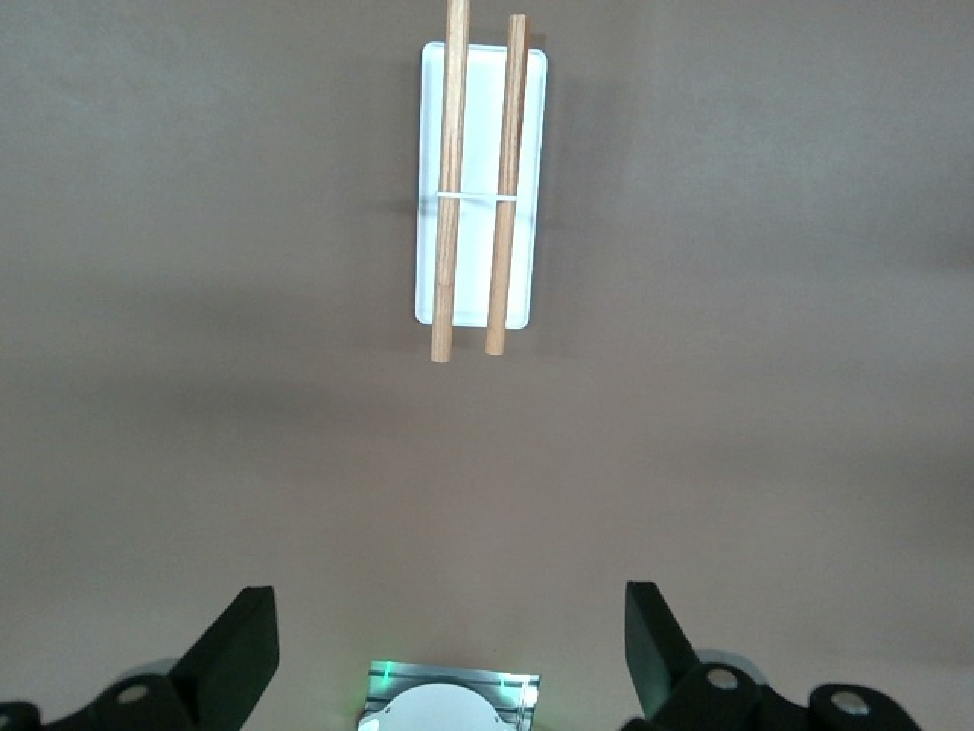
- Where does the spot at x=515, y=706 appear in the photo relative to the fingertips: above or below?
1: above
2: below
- 2
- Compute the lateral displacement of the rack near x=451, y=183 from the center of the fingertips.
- 0.7 inches left.
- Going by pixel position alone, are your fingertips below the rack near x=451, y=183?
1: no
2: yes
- 2
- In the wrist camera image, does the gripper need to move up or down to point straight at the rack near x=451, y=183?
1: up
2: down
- 1
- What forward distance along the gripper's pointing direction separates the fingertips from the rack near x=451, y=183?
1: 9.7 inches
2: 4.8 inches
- 1
